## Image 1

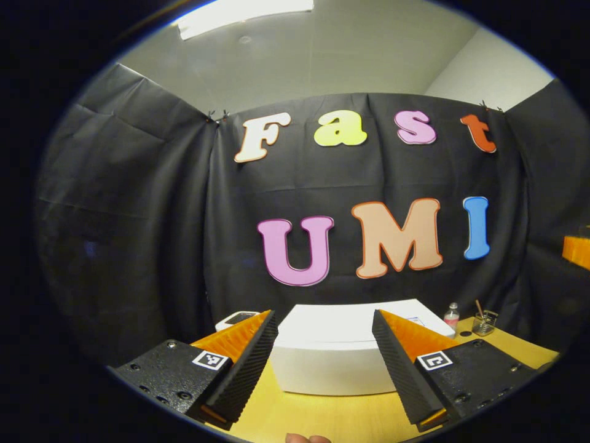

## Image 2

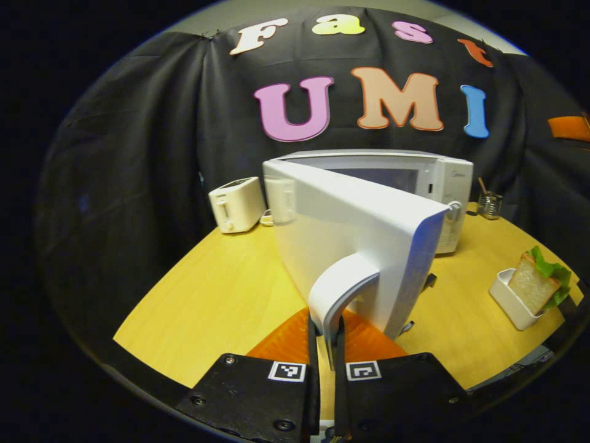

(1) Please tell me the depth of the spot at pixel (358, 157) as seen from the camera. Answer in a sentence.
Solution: The spot at pixel (358, 157) sits 31.1 cm from the camera.
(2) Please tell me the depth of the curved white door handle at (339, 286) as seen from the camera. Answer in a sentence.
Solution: Looking through the camera, the curved white door handle at (339, 286) is about 10.1 cm away.
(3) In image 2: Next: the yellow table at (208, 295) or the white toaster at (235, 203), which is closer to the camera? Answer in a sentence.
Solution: Looking at the yellow table at (208, 295) and the white toaster at (235, 203), the camera sits closer to the yellow table.
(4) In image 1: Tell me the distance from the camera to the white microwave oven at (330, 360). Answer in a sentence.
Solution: The distance between the camera and the white microwave oven at (330, 360) comes out to 28.9 cm.
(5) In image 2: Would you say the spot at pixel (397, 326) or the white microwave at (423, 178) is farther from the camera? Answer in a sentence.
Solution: Ranking the spot at pixel (397, 326) and the white microwave at (423, 178) by depth, the farther comes out as the white microwave at (423, 178).
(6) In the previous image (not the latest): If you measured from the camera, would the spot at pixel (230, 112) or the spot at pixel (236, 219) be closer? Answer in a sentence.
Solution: When the spot at pixel (230, 112) and the spot at pixel (236, 219) are compared by distance to the camera, the closer is the spot at pixel (236, 219).
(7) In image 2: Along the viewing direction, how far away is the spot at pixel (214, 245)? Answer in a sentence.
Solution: The distance between the lens and the spot at pixel (214, 245) is 55.9 cm.
